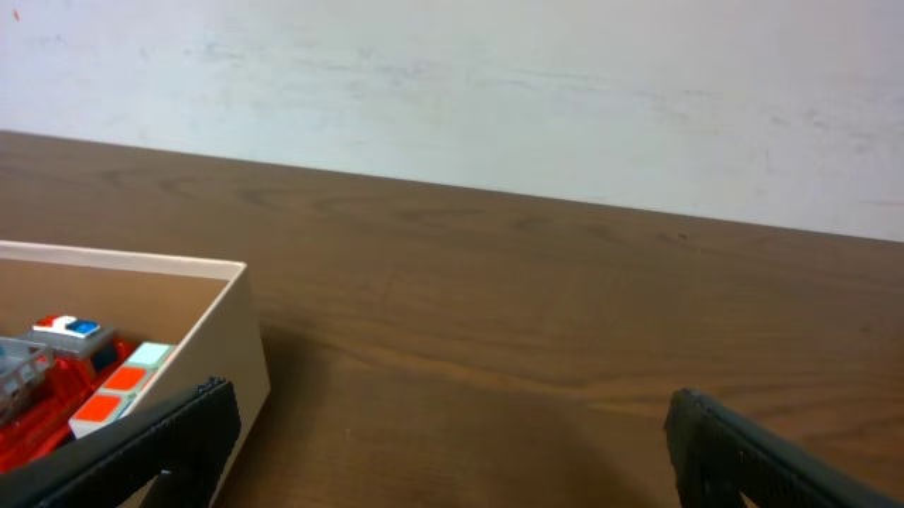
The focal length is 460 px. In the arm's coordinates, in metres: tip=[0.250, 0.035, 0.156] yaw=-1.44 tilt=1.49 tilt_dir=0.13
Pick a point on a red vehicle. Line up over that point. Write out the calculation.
Red vehicle: at (61, 360)
Spot straight below the gripper: below the image
Error right in the image ≈ -0.198 m
Error up in the image ≈ 0.108 m
Image right, in the arm's axes = (cos(yaw), sin(yaw)) = (cos(-1.44), sin(-1.44)) = (0.130, -0.991)
Image up, in the arm's axes = (-sin(yaw), cos(yaw)) = (0.991, 0.130)
Move = error right · image right + error up · image up = -0.198 · (0.130, -0.991) + 0.108 · (0.991, 0.130) = (0.081, 0.210) m
New position = tip + move = (0.250, 0.035) + (0.081, 0.210) = (0.331, 0.245) m
Length of the move = √(0.081² + 0.210²) = 0.225 m
Lined up before the move (within 0.02 m)? 0.225 ≥ 0.02, so no
